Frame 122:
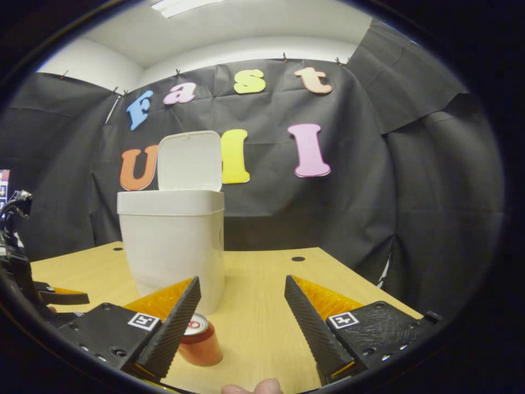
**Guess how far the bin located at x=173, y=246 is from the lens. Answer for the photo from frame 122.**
26.2 centimeters

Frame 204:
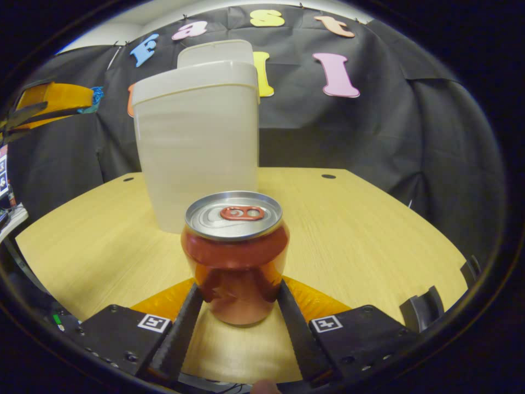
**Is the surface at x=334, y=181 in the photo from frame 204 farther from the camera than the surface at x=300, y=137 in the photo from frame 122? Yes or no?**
no

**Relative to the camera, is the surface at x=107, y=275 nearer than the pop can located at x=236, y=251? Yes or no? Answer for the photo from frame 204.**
no

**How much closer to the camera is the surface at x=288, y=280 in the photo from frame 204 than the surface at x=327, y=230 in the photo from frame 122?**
63.6 centimeters

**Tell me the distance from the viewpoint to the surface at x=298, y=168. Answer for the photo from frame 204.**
74.1 centimeters

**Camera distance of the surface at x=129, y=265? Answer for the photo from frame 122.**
25.7 centimeters

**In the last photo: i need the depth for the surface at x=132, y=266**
18.3 centimeters

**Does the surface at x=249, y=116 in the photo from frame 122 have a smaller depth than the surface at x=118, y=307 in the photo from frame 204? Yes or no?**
no

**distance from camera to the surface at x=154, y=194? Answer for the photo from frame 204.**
25.6 centimeters

